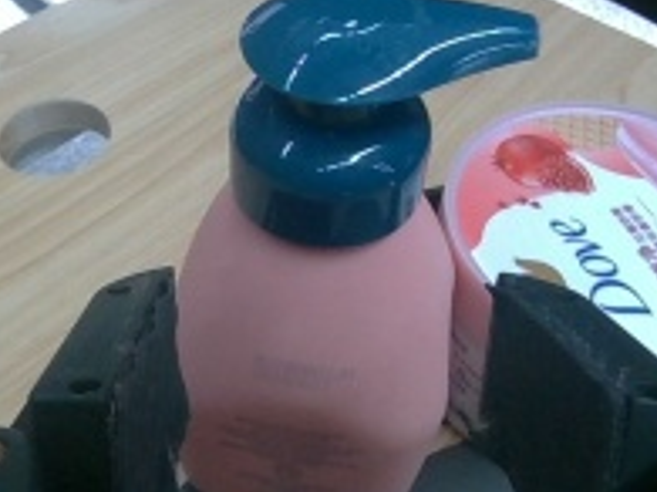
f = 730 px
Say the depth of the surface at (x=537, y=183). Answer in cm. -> Approx. 21.4 cm
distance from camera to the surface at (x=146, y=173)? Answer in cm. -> Approx. 31.0 cm
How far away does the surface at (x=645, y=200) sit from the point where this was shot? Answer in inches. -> Approx. 8.4 in
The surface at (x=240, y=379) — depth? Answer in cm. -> Approx. 15.6 cm
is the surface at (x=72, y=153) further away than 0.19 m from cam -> Yep
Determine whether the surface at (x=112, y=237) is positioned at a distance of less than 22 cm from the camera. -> Nope
